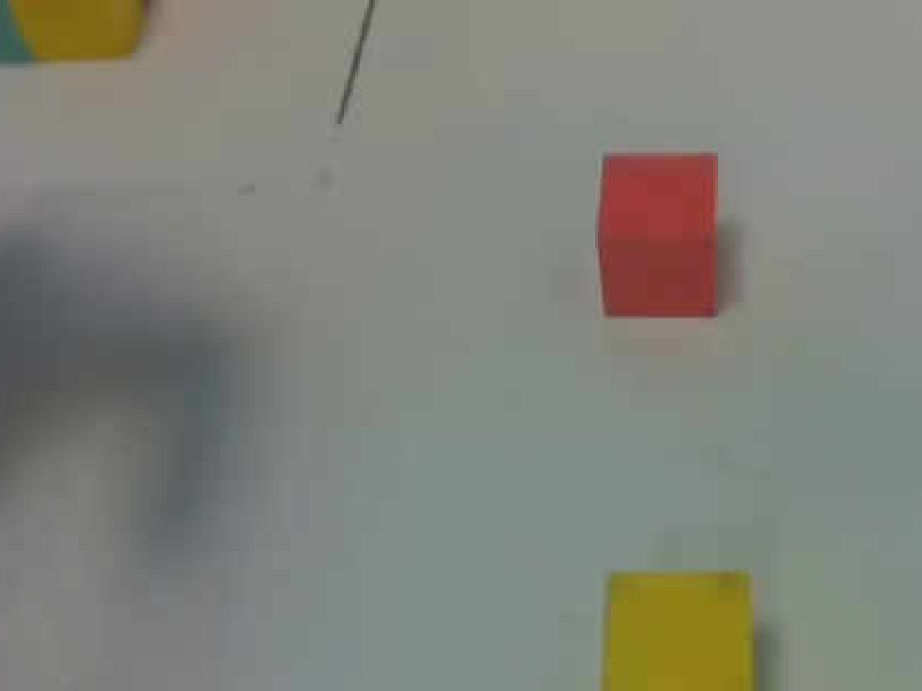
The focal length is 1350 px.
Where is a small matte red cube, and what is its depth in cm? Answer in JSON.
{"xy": [658, 198], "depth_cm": 45.5}
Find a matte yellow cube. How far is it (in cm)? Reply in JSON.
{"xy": [678, 645], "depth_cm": 35.6}
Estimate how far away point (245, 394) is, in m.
0.465
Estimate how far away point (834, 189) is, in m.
0.519
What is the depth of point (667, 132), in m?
0.542
